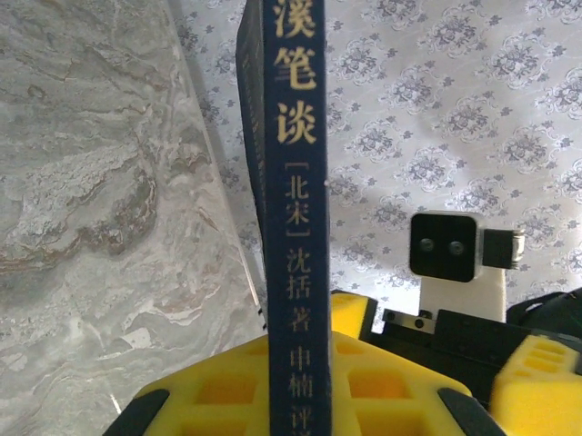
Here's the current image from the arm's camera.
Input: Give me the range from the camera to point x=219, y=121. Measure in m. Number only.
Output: 0.593
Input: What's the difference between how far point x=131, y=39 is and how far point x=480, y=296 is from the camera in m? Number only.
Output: 0.188
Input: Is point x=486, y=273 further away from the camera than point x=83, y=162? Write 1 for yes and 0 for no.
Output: 0
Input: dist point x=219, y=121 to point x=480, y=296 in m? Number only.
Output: 0.494
